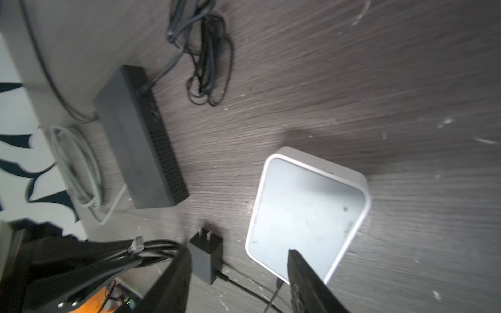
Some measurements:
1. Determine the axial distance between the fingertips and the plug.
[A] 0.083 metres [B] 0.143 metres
[A]
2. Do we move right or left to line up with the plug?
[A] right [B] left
[B]
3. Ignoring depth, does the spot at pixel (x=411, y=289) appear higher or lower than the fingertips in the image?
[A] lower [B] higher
[A]
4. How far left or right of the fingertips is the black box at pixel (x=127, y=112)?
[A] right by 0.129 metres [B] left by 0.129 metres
[B]
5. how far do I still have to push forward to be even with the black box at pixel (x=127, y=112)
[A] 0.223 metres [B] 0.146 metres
[B]
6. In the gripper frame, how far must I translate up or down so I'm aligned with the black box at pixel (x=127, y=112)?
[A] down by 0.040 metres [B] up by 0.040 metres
[B]
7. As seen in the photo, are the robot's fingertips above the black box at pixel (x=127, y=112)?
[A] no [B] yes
[A]
